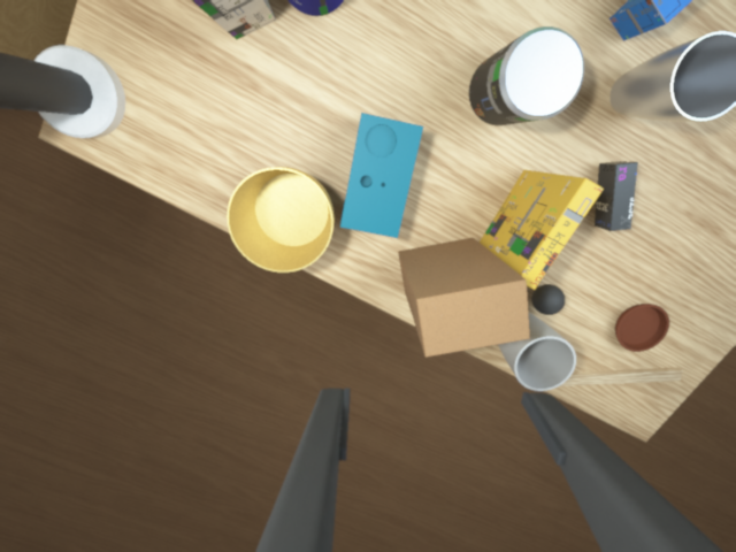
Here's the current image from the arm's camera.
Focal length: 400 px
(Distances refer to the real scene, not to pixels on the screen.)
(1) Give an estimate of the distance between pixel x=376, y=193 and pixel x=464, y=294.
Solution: 0.149 m
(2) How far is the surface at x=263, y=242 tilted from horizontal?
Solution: 77 degrees
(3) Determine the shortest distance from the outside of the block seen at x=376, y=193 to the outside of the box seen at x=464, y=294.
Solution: 0.030 m
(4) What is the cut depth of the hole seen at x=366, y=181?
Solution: 0.011 m
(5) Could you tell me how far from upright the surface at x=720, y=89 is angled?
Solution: 3 degrees
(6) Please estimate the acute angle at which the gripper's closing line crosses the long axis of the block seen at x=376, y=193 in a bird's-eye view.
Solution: 80 degrees
